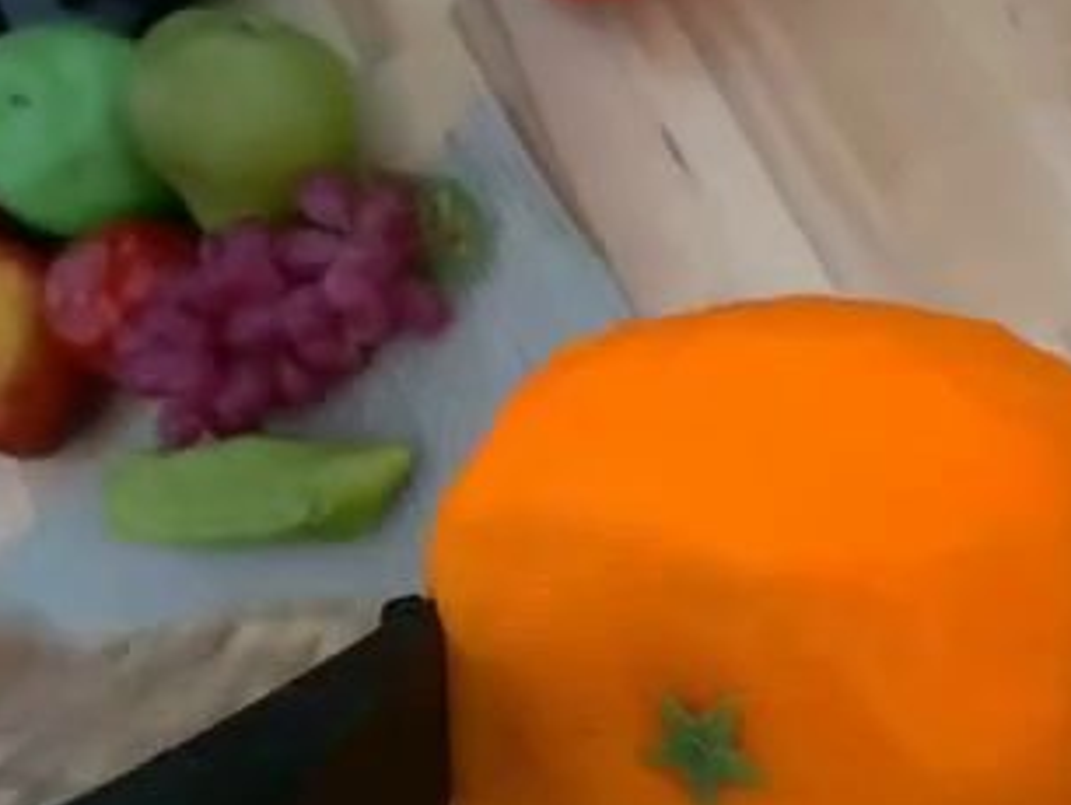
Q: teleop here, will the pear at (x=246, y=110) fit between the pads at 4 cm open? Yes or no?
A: No.
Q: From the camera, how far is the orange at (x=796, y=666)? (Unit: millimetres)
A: Roughly 86 mm.
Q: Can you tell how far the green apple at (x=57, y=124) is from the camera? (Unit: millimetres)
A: Roughly 412 mm.
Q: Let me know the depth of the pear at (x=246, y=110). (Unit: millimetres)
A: Roughly 383 mm.
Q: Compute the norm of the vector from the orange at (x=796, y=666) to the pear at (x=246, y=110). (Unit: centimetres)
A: Roughly 36.3 cm.
